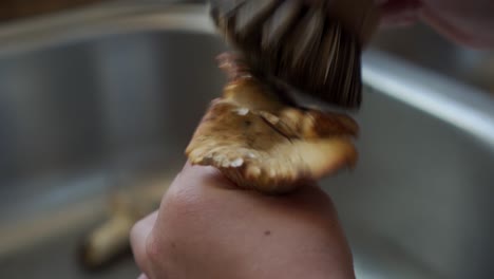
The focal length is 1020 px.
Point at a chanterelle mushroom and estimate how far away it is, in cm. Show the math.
Pixel: (268, 136)
Edges: (203, 122), (357, 155)
Size in the image = √((357 − 203)² + (155 − 122)²) = 157 px
Real size ≈ 6.3 cm
Distance = focal length × real size ÷ size in the image = 1020 × 6.3 ÷ 157 = 40.9 cm
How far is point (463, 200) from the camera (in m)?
0.610
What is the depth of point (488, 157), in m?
0.588
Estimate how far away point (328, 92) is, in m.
0.409
